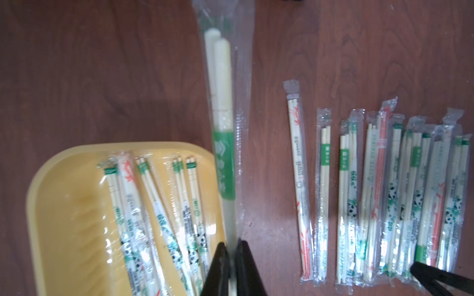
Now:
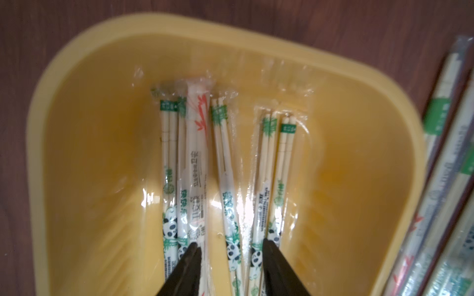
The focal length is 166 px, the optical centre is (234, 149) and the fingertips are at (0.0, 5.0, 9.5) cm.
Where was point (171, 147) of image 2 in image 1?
[116, 194]
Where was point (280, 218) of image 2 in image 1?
[201, 224]
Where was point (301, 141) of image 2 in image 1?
[202, 171]
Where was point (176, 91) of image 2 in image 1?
[112, 162]
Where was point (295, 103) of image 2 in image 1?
[189, 150]
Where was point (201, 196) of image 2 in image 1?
[140, 221]
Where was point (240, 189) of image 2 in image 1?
[169, 210]
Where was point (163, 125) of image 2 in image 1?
[108, 182]
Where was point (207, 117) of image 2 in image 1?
[132, 172]
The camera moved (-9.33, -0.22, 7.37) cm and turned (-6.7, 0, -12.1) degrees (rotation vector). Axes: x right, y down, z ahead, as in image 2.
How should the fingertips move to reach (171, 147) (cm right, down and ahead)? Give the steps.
Same point in image 1: (116, 194)
Lens distortion: small
Without the rotation = (116, 194) rotated by (6.7, 0, 12.1) degrees = (113, 149)
Disparity in x = 113 - 171 = -58 px
Pixels from centre = 113 - 234 = -121 px
Depth = (focal length · move right - pixels from centre · move ahead) / disparity = (166 · (-9.33) - (-121) · 7.37) / (-58) = (-1548.78 - (-891.77)) / (-58) = -657.01 / (-58) = 11.3 cm
Right of the camera = (x - centre x) · depth / focal length = (171 - 234) · 11.3 / 166 = -4.3 cm
Down from the camera = (y - centre y) · depth / focal length = (147 - 149) · 11.3 / 166 = -0.1 cm
Offset = (right, down, depth) - fingertips = (-4.3, -0.1, 11.3) - (0.0, 5.0, 9.5) = (-4.3, -5.1, 1.8) cm
Between the fingers? no
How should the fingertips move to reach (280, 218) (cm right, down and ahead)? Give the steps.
Same point in image 1: (201, 224)
Lens distortion: small
Without the rotation = (201, 224) rotated by (6.7, 0, 12.1) degrees = (190, 194)
Disparity in x = 190 - 280 = -90 px
Pixels from centre = 190 - 234 = -44 px
Depth = (focal length · move right - pixels from centre · move ahead) / disparity = (166 · (-9.33) - (-44) · 7.37) / (-90) = (-1548.78 - (-324.28)) / (-90) = -1224.5 / (-90) = 13.6 cm
Right of the camera ≈ 3.8 cm
Down from the camera ≈ 5.3 cm
Offset = (right, down, depth) - fingertips = (3.8, 5.3, 13.6) - (0.0, 5.0, 9.5) = (3.8, 0.3, 4.1) cm
Between the fingers? no
